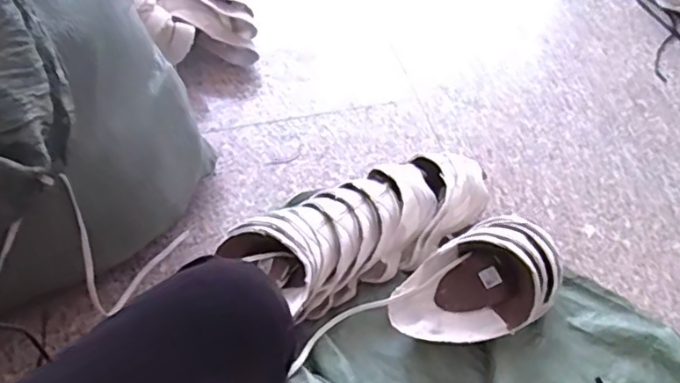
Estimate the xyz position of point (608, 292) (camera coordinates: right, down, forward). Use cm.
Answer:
(41.8, 15.8, 93.3)

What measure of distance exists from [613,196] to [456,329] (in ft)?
1.467

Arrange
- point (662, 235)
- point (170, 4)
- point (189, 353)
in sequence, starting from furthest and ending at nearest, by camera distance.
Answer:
point (170, 4) > point (662, 235) > point (189, 353)

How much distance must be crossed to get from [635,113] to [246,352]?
3.515 ft

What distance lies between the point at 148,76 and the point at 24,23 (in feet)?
0.697

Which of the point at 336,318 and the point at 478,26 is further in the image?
the point at 478,26

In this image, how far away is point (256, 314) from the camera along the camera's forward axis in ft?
1.325

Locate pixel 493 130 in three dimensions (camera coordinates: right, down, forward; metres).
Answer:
(0.295, -0.118, 1.153)

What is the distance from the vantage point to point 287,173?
1060 millimetres

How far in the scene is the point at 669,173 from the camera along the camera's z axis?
43.85 inches

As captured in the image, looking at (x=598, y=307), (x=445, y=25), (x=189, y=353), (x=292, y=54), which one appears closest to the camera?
(x=189, y=353)

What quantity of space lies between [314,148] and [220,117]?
0.641 ft

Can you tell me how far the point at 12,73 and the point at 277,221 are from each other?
14.83 inches

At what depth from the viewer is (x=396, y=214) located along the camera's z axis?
0.876 metres

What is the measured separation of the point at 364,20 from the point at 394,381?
3.302 feet

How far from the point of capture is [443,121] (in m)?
1.166

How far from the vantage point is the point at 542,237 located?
2.881 ft

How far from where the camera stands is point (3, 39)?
1.944 feet

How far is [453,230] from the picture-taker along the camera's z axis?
91.7 cm

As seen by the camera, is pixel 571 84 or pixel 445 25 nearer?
pixel 571 84

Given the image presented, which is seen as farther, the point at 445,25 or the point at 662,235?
the point at 445,25

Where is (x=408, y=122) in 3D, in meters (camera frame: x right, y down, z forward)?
(0.132, -0.134, 1.164)

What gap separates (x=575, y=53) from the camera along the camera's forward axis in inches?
51.35
